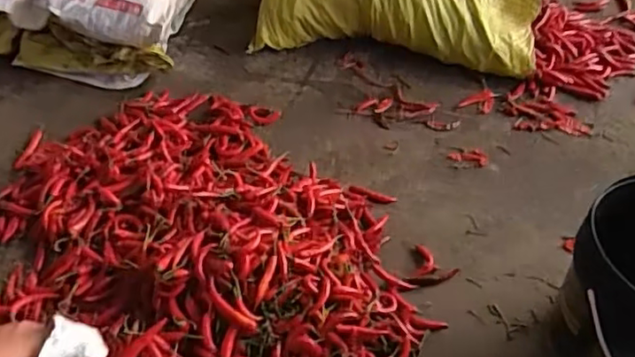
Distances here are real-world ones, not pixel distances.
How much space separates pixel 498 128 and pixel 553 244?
1.304 ft

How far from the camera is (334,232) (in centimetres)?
130.0

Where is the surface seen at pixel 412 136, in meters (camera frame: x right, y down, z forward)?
(0.249, -0.109, 1.600)

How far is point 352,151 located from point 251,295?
53.0 centimetres

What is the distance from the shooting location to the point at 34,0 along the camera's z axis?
64.23 inches

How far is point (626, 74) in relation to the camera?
1.791 m

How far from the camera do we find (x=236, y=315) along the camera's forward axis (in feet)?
3.645

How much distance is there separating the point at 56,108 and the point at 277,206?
78.8 centimetres

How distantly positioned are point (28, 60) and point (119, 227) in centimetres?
73.6

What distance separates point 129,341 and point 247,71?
90.3 cm

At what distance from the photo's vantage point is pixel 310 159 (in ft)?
4.991

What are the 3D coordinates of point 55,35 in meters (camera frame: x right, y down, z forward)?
(-0.724, -0.396, 1.735)

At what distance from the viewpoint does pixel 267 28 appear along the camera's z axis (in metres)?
1.809

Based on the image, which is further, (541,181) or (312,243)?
(541,181)

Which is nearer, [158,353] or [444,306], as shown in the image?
[158,353]

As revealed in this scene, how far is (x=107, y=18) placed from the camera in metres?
1.627

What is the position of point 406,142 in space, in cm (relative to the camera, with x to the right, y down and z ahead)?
(23.1, -9.4, 158.5)

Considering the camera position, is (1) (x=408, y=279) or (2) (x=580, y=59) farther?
(2) (x=580, y=59)

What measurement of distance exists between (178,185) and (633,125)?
1.215 m

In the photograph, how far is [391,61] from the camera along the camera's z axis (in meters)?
1.803

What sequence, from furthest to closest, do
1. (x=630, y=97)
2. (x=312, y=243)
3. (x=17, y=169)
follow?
(x=630, y=97) → (x=17, y=169) → (x=312, y=243)

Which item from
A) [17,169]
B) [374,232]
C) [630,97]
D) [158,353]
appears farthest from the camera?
[630,97]

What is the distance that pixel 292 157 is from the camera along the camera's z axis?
152.4cm
